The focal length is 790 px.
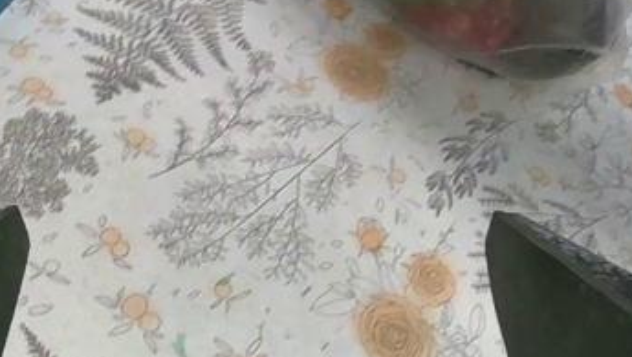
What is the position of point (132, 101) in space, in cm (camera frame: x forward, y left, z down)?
(41.7, 9.9, -4.2)

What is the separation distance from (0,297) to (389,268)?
0.978ft

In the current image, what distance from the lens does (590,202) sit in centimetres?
50.0

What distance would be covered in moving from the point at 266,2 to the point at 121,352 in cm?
25.1

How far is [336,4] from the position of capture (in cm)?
52.1

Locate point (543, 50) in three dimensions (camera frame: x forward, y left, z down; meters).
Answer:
(0.509, -0.144, -0.082)

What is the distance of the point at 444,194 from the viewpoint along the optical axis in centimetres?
46.0

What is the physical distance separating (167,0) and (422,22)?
16.6 cm

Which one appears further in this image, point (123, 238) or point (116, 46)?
point (116, 46)

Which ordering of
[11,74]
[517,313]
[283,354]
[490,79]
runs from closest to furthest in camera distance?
[517,313], [283,354], [11,74], [490,79]

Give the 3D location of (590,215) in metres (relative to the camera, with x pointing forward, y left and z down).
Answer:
(0.493, -0.166, 0.022)

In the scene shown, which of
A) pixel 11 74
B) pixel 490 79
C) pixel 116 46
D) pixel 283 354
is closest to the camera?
pixel 283 354

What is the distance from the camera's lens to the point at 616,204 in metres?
0.507

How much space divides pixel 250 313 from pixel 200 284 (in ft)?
0.088

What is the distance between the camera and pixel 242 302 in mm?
375

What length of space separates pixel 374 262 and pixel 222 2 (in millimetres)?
190

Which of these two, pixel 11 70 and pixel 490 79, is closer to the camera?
pixel 11 70

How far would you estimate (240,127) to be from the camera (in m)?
0.434

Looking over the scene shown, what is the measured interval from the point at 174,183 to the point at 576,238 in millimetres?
240

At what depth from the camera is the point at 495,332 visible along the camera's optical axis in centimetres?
41.9

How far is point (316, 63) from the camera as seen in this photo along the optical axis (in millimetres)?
483

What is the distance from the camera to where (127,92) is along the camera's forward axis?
1.375 feet

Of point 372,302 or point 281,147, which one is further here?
point 281,147
